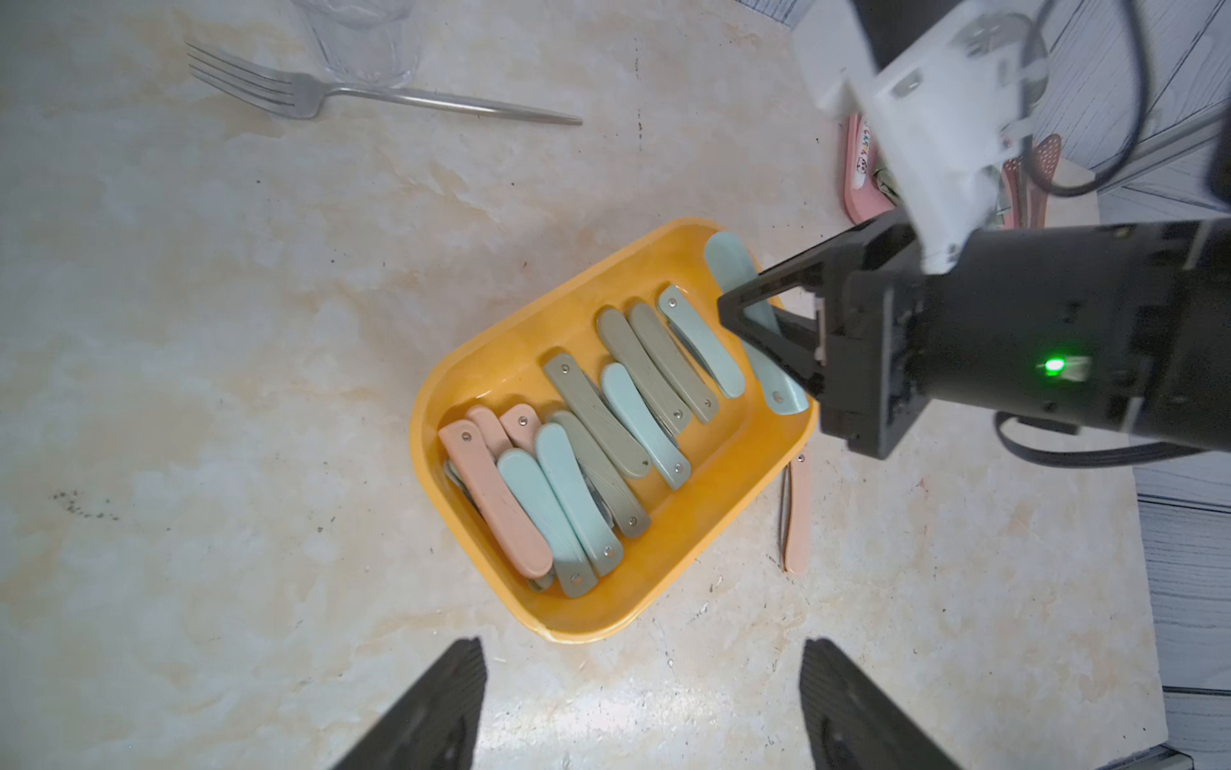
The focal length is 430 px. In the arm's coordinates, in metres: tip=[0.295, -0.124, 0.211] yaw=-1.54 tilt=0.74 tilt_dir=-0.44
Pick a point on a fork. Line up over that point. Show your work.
Fork: pixel (292, 94)
Where the gripper would land: (516, 544)
Gap right in the image ≈ -0.138 m
Gap up in the image ≈ 0.249 m
Image right, in the arm's axes = (cos(yaw), sin(yaw)) = (cos(-1.54), sin(-1.54)) = (0.031, -1.000)
Image up, in the arm's axes = (-sin(yaw), cos(yaw)) = (1.000, 0.031)
Move = gap right * image right + gap up * image up = -0.138 * (0.031, -1.000) + 0.249 * (1.000, 0.031) = (0.245, 0.146) m
New position = tip + move = (0.295, -0.124) + (0.245, 0.146) = (0.540, 0.022) m
Length of the move = sqrt(0.245^2 + 0.146^2) = 0.285 m
Lined up to begin with (within 0.02 m)? 0.285 >= 0.02, so no
